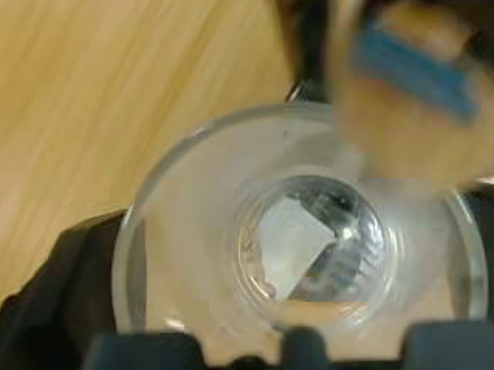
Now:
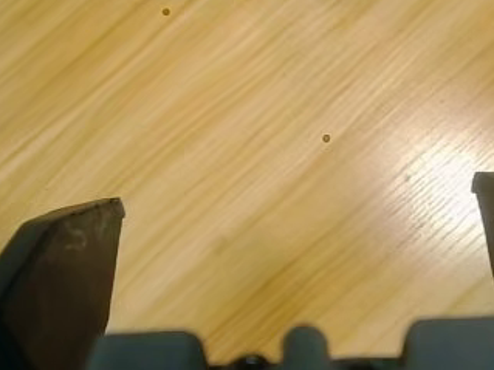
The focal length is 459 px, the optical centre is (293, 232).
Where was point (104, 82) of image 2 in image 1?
out of view
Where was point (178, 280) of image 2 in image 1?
out of view
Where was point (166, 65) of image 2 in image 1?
out of view
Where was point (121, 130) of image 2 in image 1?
out of view
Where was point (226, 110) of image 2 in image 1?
out of view
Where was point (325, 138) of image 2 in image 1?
out of view
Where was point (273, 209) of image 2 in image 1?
out of view
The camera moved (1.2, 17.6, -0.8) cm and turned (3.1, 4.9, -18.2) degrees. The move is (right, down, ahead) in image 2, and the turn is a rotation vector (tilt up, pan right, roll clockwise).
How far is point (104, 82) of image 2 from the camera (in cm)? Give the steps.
In image 1: out of view, so can't triangulate
Depth ≈ 21.7 cm
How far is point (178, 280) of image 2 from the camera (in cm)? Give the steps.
In image 1: out of view, so can't triangulate
Depth ≈ 21.5 cm
